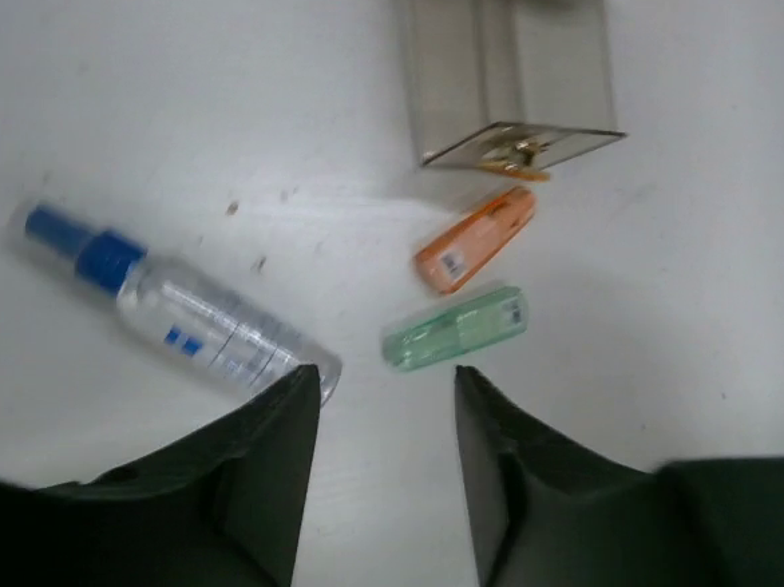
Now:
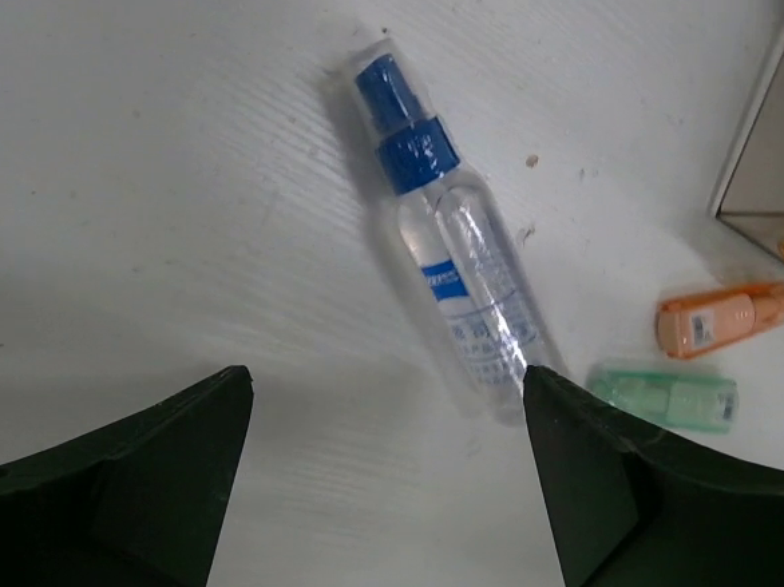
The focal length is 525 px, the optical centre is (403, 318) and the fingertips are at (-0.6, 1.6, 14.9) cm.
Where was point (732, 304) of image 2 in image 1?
[473, 229]
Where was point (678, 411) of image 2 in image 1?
[469, 336]
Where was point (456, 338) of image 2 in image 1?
[228, 374]
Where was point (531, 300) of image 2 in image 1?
[273, 318]
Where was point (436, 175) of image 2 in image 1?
[125, 273]
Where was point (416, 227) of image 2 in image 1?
[139, 314]
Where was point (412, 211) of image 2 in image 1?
[129, 305]
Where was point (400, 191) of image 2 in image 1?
[114, 294]
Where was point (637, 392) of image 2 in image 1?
[427, 339]
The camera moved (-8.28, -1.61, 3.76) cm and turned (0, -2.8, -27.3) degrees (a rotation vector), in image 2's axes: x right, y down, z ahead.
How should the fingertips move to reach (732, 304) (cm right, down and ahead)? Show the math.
In image 1: (473, 229)
Lens distortion: small
Without the rotation = (473, 229) rotated by (0, 2.8, 27.3) degrees = (532, 277)
Disparity in x = 532 - 732 = -200 px
Pixels from centre = 532 - 403 = 129 px
Depth = (focal length × move right - pixels from centre × move ahead) / disparity = (525 × (-8.28) - 129 × 3.76) / (-200) = (-4347 - 485.04) / (-200) = -4832.04 / (-200) = 24.2 cm
Right of the camera = (x - centre x) × depth / focal length = (732 - 403) × 24.2 / 525 = 15.2 cm
Down from the camera = (y - centre y) × depth / focal length = (304 - 318) × 24.2 / 525 = -0.6 cm
Offset = (right, down, depth) - fingertips = (15.2, -0.6, 24.2) - (-0.6, 1.6, 14.9) = (15.8, -2.2, 9.3) cm
Between the fingers? no
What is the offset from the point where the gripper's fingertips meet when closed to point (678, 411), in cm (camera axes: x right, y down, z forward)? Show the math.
In image 1: (469, 336)
Lens distortion: small
Without the rotation = (469, 336) rotated by (0, 2.8, 27.3) degrees = (479, 371)
Disparity in x = 479 - 678 = -199 px
Pixels from centre = 479 - 403 = 76 px
Depth = (focal length × move right - pixels from centre × move ahead) / disparity = (525 × (-8.28) - 76 × 3.76) / (-199) = (-4347 - 285.76) / (-199) = -4632.76 / (-199) = 23.3 cm
Right of the camera = (x - centre x) × depth / focal length = (678 - 403) × 23.3 / 525 = 12.2 cm
Down from the camera = (y - centre y) × depth / focal length = (411 - 318) × 23.3 / 525 = 4.1 cm
Offset = (right, down, depth) - fingertips = (12.2, 4.1, 23.3) - (-0.6, 1.6, 14.9) = (12.8, 2.5, 8.4) cm
Between the fingers? no
